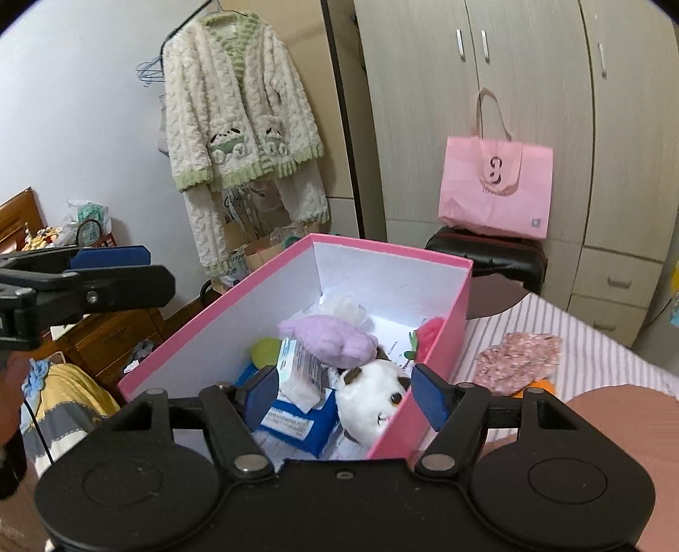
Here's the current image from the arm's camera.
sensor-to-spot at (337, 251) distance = 15.0 inches.
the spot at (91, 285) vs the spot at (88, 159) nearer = The spot at (91, 285).
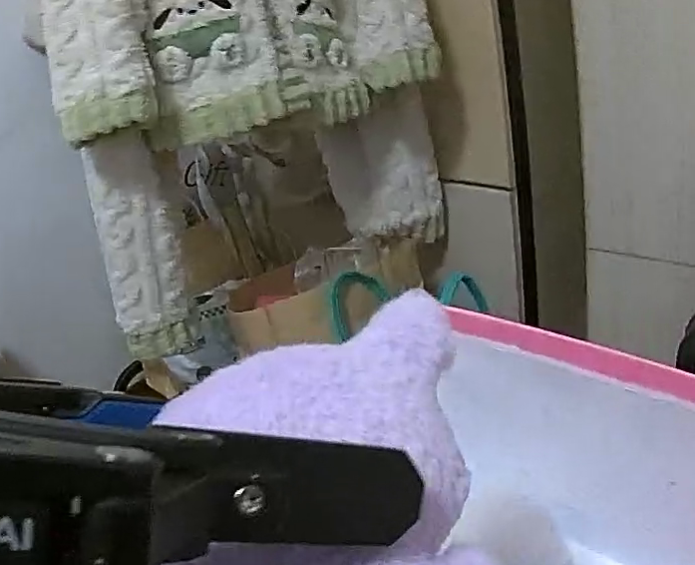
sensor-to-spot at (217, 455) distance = 4.2 inches.
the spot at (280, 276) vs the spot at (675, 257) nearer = The spot at (675, 257).
